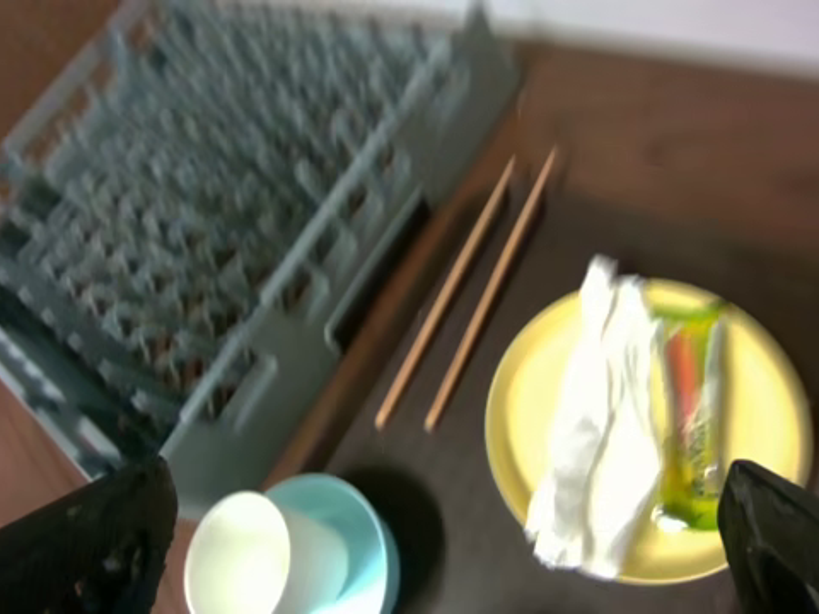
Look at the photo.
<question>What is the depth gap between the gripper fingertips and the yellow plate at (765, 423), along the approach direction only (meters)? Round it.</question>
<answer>0.19 m</answer>
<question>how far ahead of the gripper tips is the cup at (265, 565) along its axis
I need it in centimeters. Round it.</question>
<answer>15 cm</answer>
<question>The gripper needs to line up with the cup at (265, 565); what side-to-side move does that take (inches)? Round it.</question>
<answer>Left: 4 in</answer>
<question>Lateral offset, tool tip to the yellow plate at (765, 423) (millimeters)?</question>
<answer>Right: 189 mm</answer>
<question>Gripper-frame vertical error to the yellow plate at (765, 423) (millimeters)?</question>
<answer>Down: 126 mm</answer>
